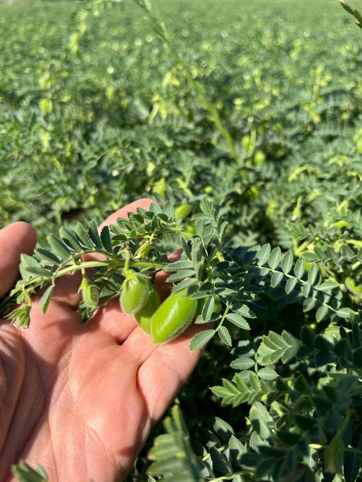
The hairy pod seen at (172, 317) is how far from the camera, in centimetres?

20.3

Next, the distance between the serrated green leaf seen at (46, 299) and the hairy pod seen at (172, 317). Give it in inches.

2.0

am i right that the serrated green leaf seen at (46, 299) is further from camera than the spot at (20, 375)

no

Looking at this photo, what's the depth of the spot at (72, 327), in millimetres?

240

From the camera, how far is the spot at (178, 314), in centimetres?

20.2

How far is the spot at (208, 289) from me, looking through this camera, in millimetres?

196

